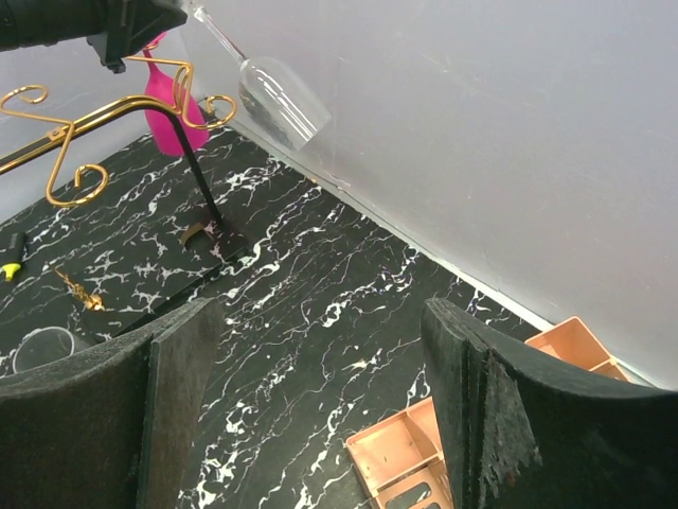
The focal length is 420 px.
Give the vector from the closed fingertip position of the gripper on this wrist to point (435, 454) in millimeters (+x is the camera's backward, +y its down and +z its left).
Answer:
(-290, 191, -110)

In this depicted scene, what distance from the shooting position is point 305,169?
795 mm

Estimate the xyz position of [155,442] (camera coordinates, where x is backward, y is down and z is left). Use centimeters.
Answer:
(-9.9, 4.4, 4.4)

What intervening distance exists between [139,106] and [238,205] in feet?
0.961

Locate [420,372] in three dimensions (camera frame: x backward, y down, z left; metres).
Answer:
(-0.576, 0.158, -0.111)

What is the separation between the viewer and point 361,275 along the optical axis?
2.180 feet

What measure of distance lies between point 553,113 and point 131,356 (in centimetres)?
47.4

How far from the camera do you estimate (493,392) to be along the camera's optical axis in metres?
0.088

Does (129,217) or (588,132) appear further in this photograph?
(129,217)

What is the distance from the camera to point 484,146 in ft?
1.700

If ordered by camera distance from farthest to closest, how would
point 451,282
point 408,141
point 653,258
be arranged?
point 451,282, point 408,141, point 653,258

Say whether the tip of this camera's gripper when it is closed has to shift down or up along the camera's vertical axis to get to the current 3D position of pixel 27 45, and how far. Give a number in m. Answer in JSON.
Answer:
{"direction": "up", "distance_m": 0.169}

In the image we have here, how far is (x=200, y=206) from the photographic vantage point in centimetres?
72.4

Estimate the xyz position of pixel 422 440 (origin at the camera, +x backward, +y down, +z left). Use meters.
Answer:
(-0.488, 0.214, -0.097)

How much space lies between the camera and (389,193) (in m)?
0.698

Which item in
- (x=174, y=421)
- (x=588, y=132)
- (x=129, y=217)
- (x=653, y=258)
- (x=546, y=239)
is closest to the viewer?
(x=174, y=421)

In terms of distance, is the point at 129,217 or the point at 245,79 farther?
the point at 129,217

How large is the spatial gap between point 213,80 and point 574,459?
942mm

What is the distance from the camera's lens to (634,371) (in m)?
0.583

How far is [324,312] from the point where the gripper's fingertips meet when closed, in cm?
48.5

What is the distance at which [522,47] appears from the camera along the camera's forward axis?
416 mm

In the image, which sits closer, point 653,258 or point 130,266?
point 653,258

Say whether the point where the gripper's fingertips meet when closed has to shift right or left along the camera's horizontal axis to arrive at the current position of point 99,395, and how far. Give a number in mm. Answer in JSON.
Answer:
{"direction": "left", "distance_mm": 36}

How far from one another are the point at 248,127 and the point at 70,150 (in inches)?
13.38

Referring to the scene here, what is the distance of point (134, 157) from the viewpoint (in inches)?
32.21

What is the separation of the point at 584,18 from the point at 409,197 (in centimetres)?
34.2

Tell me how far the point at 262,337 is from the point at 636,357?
0.525m
